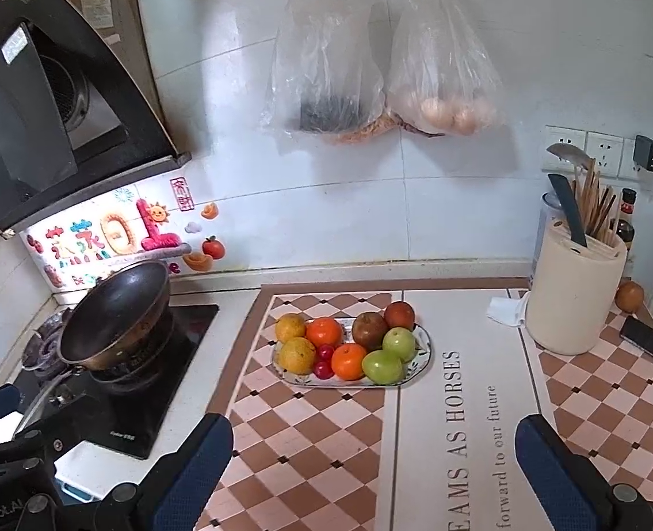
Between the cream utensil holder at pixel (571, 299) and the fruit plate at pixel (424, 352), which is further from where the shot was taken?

fruit plate

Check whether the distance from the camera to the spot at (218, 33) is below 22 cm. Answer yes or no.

no

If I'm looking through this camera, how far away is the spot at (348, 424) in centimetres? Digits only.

50.5

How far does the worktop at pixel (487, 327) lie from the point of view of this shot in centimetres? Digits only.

61.0

